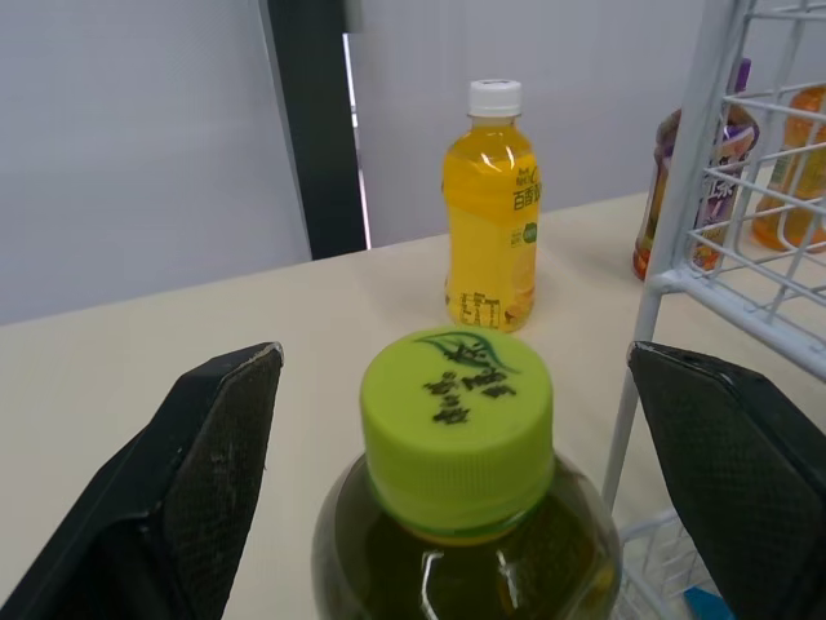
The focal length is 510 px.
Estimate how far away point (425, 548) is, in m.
0.08
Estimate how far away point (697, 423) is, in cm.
8.0
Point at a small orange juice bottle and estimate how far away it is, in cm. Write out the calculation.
Location: (491, 218)
Endpoints: (448, 219), (537, 219)
Size in the image = 537 - 448 = 89 px
Actual size ≈ 5.7 cm
Depth = focal length · actual size / size in the image = 510 · 5.7 / 89 = 32.7 cm
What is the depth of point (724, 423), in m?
0.07
